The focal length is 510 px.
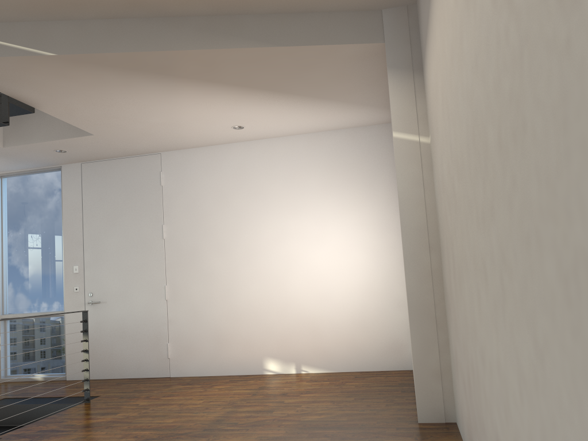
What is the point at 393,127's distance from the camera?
117 inches

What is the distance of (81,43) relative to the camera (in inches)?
115

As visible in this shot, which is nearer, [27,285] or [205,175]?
[205,175]

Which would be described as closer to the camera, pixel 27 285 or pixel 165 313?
pixel 165 313

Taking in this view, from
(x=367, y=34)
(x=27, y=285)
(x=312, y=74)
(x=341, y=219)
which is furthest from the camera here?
(x=27, y=285)

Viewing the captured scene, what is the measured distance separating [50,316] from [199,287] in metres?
1.70

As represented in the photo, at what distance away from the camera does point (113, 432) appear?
3.04 metres

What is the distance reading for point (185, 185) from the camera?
16.4 ft

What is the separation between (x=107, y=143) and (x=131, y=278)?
132 cm

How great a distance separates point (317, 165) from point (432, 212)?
1990mm

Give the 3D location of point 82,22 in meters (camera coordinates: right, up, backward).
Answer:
(-1.22, 1.22, -2.94)

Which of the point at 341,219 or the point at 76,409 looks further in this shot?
the point at 341,219

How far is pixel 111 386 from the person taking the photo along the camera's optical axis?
460 centimetres

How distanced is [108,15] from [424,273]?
7.61 feet

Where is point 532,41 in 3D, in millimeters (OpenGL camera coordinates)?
(349, 281, -745)

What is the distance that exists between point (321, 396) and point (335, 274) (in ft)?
4.19

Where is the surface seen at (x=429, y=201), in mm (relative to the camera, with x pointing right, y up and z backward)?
(770, 182, -2900)

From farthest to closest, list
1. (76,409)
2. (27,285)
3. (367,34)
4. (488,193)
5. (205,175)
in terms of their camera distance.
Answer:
(27,285) → (205,175) → (76,409) → (367,34) → (488,193)

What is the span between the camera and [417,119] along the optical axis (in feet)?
9.67

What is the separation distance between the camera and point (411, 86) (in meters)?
2.97

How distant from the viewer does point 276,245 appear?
15.6 ft

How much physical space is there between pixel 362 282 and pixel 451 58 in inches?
121

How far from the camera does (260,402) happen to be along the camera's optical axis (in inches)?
140
